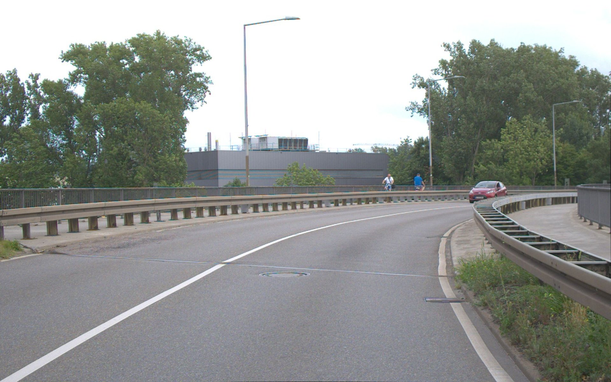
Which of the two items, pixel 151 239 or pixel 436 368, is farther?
pixel 151 239

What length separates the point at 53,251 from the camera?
19851 millimetres

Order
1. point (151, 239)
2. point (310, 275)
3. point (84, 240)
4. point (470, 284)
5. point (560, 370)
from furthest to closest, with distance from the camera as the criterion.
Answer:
point (151, 239) > point (84, 240) > point (310, 275) > point (470, 284) > point (560, 370)

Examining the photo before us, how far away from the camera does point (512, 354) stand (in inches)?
371

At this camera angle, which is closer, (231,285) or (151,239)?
(231,285)

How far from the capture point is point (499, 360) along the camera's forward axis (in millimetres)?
9227

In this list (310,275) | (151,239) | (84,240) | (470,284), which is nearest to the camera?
(470,284)

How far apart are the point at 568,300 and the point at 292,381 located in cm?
310

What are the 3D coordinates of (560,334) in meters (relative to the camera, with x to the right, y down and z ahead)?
(2.07, 1.18, 8.76)

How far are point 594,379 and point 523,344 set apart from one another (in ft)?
6.55

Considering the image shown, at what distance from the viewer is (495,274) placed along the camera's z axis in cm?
1323

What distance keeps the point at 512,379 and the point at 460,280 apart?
742 cm

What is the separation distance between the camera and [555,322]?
31.5 feet

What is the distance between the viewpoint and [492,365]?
904 centimetres

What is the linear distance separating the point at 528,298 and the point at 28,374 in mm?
5480

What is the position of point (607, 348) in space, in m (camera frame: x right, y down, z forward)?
(2.29, 1.21, 8.23)

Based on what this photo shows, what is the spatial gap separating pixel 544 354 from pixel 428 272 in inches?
337

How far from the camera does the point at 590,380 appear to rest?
739cm

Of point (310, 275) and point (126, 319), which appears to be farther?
point (310, 275)

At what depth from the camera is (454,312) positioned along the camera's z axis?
1229 cm

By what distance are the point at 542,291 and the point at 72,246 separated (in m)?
11.2

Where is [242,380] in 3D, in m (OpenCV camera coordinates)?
(-0.46, 1.45, 8.26)

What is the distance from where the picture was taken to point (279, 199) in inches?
1688
